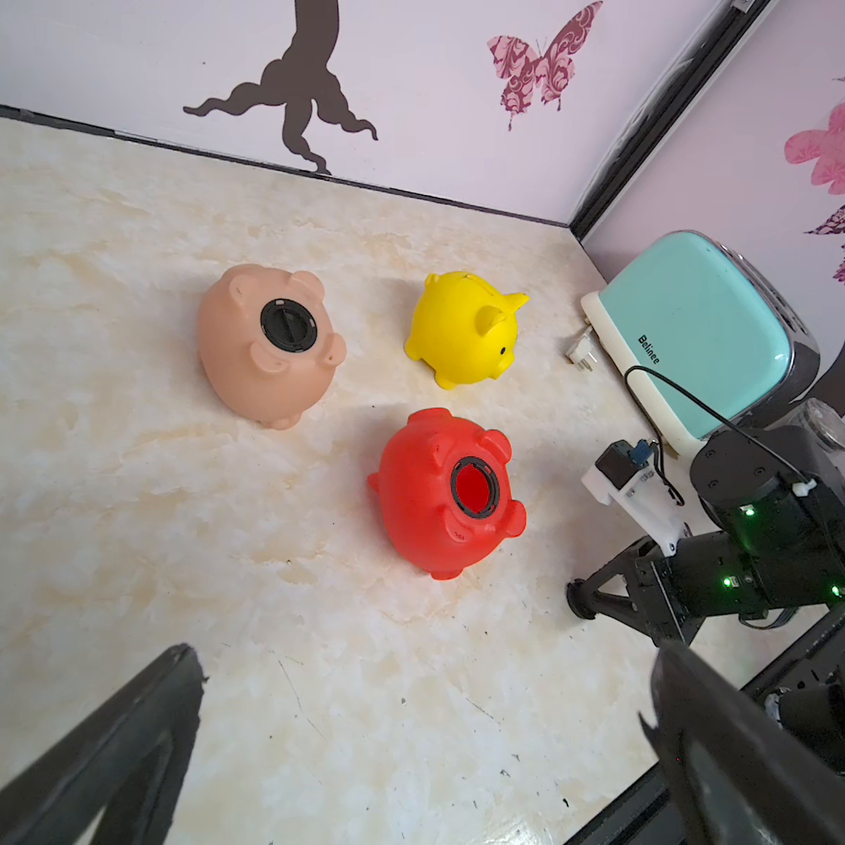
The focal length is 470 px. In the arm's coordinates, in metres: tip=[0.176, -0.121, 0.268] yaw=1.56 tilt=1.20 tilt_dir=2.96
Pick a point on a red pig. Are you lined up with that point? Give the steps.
Red pig: at (441, 496)
Spot straight below the gripper: (244, 770)
Offset right in the picture ≈ 0.088 m
Offset up in the picture ≈ 0.142 m
Picture right, in the arm's axes = (cos(yaw), sin(yaw)) = (cos(1.56), sin(1.56)) = (0.011, 1.000)
Picture up, in the arm's axes = (-sin(yaw), cos(yaw)) = (-1.000, 0.011)
Move = offset right × picture right + offset up × picture up = 0.088 × (0.011, 1.000) + 0.142 × (-1.000, 0.011) = (-0.141, 0.090) m
Target = tip + move = (0.176, -0.121) + (-0.141, 0.090) = (0.035, -0.031) m
Length of the move = √((-0.141)² + 0.090²) = 0.167 m
Lined up (within 0.02 m)? 0.167 ≥ 0.02, so no
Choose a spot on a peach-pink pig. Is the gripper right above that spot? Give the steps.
Peach-pink pig: at (267, 343)
Spot straight below the gripper: (244, 770)
Offset right in the picture ≈ -0.049 m (measured in the arm's xy plane; from this camera angle, the point appears right of the landing spot)
Offset up in the picture ≈ 0.225 m
Picture right, in the arm's axes = (cos(yaw), sin(yaw)) = (cos(1.56), sin(1.56)) = (0.011, 1.000)
Picture up, in the arm's axes = (-sin(yaw), cos(yaw)) = (-1.000, 0.011)
Move = offset right × picture right + offset up × picture up = -0.049 × (0.011, 1.000) + 0.225 × (-1.000, 0.011) = (-0.226, -0.047) m
Target = tip + move = (0.176, -0.121) + (-0.226, -0.047) = (-0.050, -0.168) m
Length of the move = √((-0.226)² + (-0.047)²) = 0.231 m
Lined up (within 0.02 m)? 0.231 ≥ 0.02, so no
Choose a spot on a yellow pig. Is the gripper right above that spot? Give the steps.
Yellow pig: at (465, 336)
Spot straight below the gripper: (244, 770)
Offset right in the picture ≈ 0.127 m
Offset up in the picture ≈ 0.328 m
Picture right, in the arm's axes = (cos(yaw), sin(yaw)) = (cos(1.56), sin(1.56)) = (0.011, 1.000)
Picture up, in the arm's axes = (-sin(yaw), cos(yaw)) = (-1.000, 0.011)
Move = offset right × picture right + offset up × picture up = 0.127 × (0.011, 1.000) + 0.328 × (-1.000, 0.011) = (-0.327, 0.131) m
Target = tip + move = (0.176, -0.121) + (-0.327, 0.131) = (-0.151, 0.010) m
Length of the move = √((-0.327)² + 0.131²) = 0.352 m
Lined up (within 0.02 m)? 0.352 ≥ 0.02, so no
